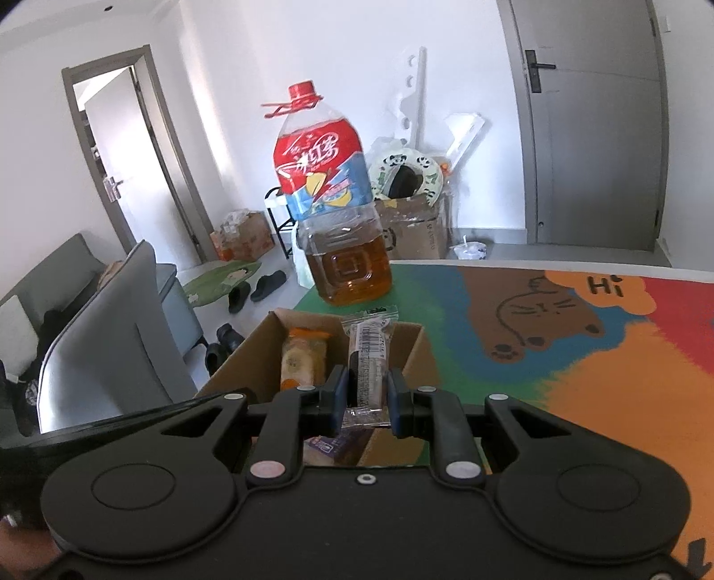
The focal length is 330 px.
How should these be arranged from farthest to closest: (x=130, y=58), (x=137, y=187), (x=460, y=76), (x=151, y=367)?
(x=137, y=187), (x=130, y=58), (x=460, y=76), (x=151, y=367)

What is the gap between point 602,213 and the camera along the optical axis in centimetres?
151.8

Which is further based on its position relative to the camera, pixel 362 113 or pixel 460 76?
pixel 362 113

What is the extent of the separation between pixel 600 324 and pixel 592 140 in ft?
5.230

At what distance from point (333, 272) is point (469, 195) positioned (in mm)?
1615

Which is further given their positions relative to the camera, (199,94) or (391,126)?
(199,94)

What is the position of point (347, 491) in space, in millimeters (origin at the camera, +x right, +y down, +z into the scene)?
(-3, 35, 52)

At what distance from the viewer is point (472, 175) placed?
68.26 inches

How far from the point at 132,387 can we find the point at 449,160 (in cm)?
166.5

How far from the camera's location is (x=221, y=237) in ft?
8.267

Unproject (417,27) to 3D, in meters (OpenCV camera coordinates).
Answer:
(0.264, -1.394, 1.315)

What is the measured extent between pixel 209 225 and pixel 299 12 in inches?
74.09

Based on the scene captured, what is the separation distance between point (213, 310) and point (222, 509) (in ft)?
7.352

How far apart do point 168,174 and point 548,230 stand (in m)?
2.873

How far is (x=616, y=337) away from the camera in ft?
0.972

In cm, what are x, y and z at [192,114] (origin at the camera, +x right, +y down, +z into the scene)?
(-141.1, -145.1, 214.5)

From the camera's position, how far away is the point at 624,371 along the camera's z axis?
0.259 m

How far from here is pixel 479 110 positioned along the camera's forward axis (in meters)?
1.494

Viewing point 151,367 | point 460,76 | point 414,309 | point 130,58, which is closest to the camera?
point 414,309

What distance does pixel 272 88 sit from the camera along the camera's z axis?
1836mm

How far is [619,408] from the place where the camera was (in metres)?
0.232

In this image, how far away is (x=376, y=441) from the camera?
0.569ft

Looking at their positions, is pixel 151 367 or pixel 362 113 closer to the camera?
pixel 151 367
